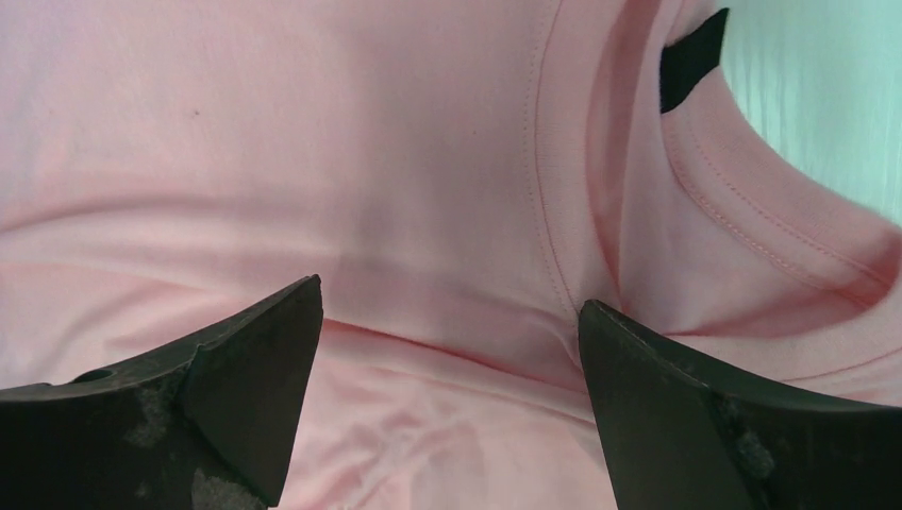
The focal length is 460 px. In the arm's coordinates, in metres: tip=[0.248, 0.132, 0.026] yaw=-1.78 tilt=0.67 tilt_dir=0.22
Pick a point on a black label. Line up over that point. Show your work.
Black label: pixel (691, 58)
Going straight down, the gripper lands at: (454, 296)
Offset right in the image ~ 0.065 m
Offset up in the image ~ 0.074 m
Image right, in the arm's axes = (cos(yaw), sin(yaw)) = (cos(-1.78), sin(-1.78)) = (-0.208, -0.978)
Image up, in the arm's axes = (-sin(yaw), cos(yaw)) = (0.978, -0.208)
Move = offset right * image right + offset up * image up = 0.065 * (-0.208, -0.978) + 0.074 * (0.978, -0.208) = (0.059, -0.079) m
Target = tip + move = (0.248, 0.132) + (0.059, -0.079) = (0.307, 0.053) m
Length of the move = sqrt(0.059**2 + (-0.079)**2) = 0.099 m
Lined up before the move (within 0.02 m)? 0.099 >= 0.02, so no
